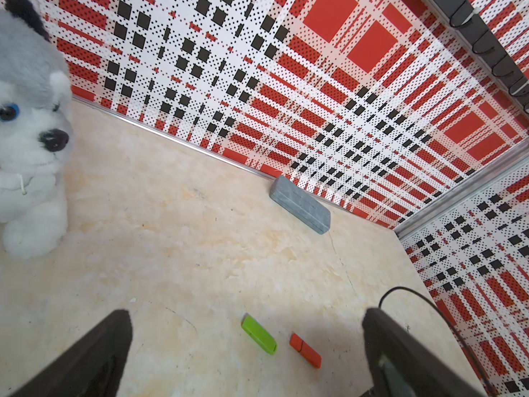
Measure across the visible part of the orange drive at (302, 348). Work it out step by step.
Physical span ≈ 5.8 cm
Edges: (291, 338), (321, 364)
Apparent span = sqrt((321 - 291)^2 + (364 - 338)^2) = 40 px
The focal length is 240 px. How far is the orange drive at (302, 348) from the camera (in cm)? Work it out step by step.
Depth = focal length * physical span / apparent span = 240 * 5.8 / 40 = 34.8 cm
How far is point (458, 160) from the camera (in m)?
0.70
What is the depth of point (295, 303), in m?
0.42
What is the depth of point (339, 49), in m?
0.47
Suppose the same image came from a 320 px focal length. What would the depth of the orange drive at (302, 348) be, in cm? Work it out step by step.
Depth = focal length * physical span / apparent span = 320 * 5.8 / 40 = 46.4 cm
